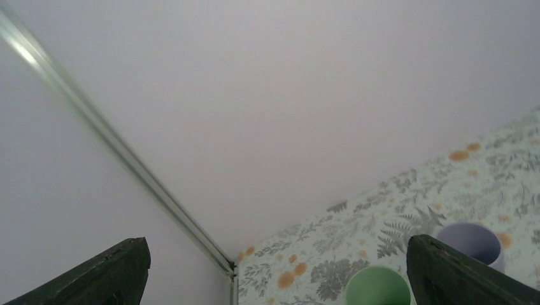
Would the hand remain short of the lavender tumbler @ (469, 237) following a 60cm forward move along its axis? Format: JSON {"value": false}
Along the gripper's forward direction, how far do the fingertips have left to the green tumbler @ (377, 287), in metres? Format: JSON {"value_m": 0.206}
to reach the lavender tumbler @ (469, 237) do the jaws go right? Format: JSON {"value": true}
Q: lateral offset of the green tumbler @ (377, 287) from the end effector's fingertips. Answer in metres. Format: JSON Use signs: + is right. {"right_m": 0.150}
